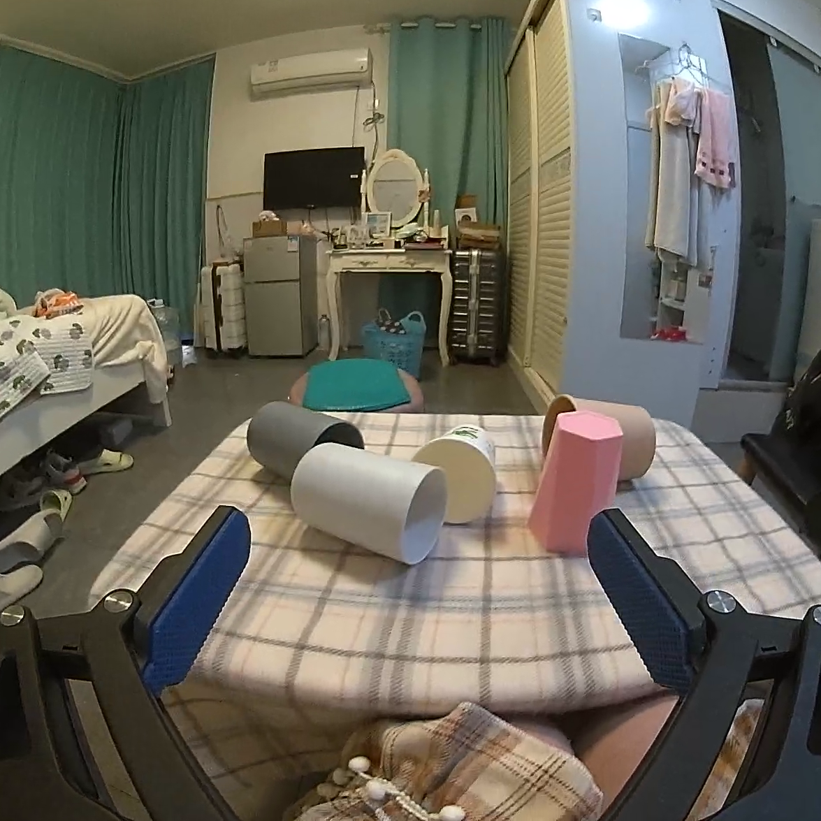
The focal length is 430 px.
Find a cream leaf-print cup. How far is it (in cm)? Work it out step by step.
Pixel: (458, 476)
Edges: (443, 434), (487, 514)
Apparent size = √((487 − 443)² + (514 − 434)²) = 91 px
True size ≈ 7.3 cm
Distance = focal length × true size / apparent size = 430 × 7.3 / 91 = 34.5 cm
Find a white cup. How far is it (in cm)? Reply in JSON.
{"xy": [371, 500], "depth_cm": 27.1}
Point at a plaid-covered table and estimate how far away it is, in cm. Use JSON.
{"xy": [406, 612], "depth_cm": 24.4}
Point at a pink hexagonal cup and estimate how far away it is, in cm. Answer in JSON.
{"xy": [570, 483], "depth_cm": 28.2}
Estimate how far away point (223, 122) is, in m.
2.585
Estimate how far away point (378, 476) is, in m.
0.279
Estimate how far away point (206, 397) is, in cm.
205.8
